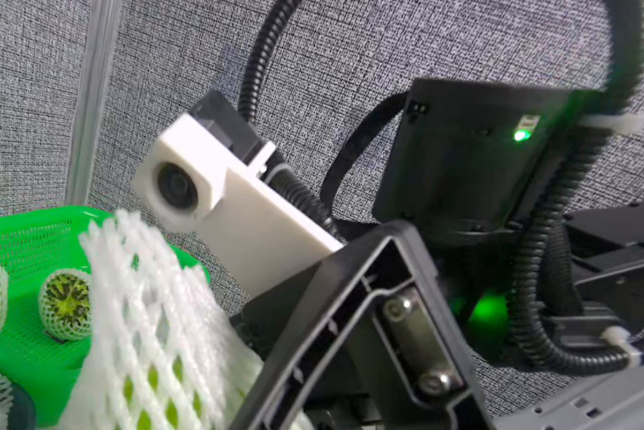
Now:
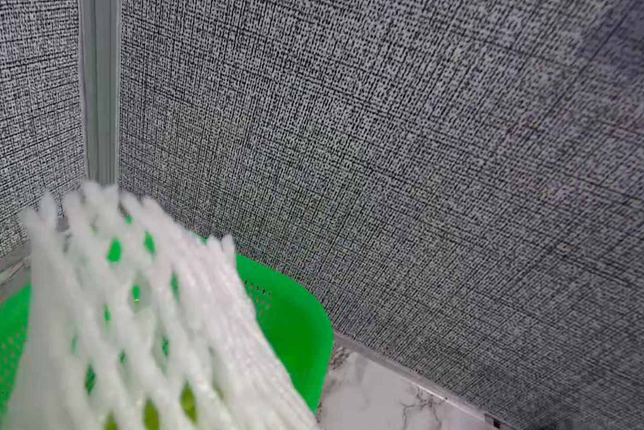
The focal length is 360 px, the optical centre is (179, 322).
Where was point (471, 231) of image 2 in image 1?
hidden
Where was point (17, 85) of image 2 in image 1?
[30, 124]
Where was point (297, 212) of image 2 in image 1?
hidden
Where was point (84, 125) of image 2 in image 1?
[68, 165]
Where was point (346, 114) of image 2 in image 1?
hidden
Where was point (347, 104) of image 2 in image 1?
hidden
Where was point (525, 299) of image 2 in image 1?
hidden
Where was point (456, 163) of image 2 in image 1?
hidden
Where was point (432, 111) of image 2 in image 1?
hidden
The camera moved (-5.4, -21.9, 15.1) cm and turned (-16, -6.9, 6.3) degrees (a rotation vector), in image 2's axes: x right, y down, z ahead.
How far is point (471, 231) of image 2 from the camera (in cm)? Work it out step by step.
Match in image 1: hidden, so can't triangulate
Estimated depth ≈ 39.6 cm
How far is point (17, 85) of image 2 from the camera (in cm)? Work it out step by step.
Match in image 1: (30, 124)
Lens distortion: small, but non-square pixels can throw off triangulation
Estimated depth ≈ 41.0 cm
